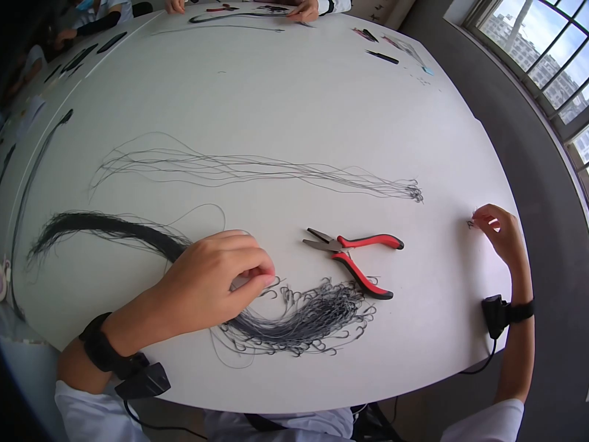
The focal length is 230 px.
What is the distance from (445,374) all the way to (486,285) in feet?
0.550

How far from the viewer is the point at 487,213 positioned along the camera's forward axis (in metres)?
0.271

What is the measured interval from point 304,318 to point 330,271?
59 mm

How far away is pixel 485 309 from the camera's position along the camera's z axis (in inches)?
9.57

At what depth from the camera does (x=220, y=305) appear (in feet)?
0.538

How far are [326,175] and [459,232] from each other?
0.237 metres

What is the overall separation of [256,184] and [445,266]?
0.281 metres

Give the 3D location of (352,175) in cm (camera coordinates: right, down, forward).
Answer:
(7.8, -6.1, 29.5)

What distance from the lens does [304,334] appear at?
21.0cm

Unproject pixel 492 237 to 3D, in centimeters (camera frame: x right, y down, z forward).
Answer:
(30.6, 2.5, 25.1)

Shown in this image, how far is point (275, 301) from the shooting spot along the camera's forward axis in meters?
0.223

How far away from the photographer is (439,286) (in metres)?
0.254

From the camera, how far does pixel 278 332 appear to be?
20.7 centimetres

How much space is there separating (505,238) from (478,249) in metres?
0.064

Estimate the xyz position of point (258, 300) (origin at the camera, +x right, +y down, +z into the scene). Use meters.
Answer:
(-0.039, 0.081, 0.221)

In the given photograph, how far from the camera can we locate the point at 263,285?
0.667 ft

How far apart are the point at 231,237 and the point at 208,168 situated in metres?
0.116

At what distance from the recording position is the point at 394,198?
0.963 ft
